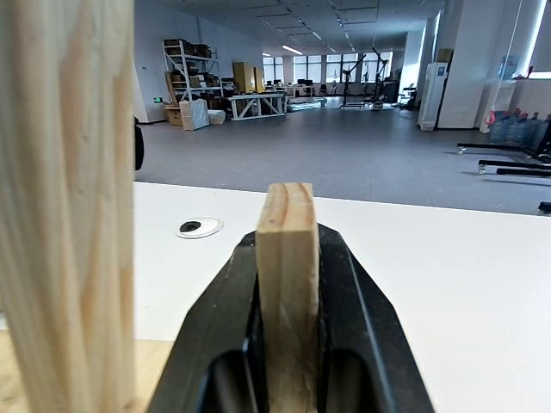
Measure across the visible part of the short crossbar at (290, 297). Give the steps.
Physical size ≈ 1.3 cm
Opposite edges: (259, 297), (318, 297)
Apparent size = 318 − 259 = 59 px
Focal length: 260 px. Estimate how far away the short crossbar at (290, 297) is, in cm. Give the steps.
Distance = focal length × physical size ÷ apparent size = 260 × 1.3 ÷ 59 = 5.7 cm
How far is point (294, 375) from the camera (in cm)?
6.2
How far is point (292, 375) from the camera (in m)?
0.062
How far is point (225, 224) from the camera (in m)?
0.318
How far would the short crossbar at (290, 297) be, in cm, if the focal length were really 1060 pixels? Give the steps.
Distance = focal length × physical size ÷ apparent size = 1060 × 1.3 ÷ 59 = 23.4 cm
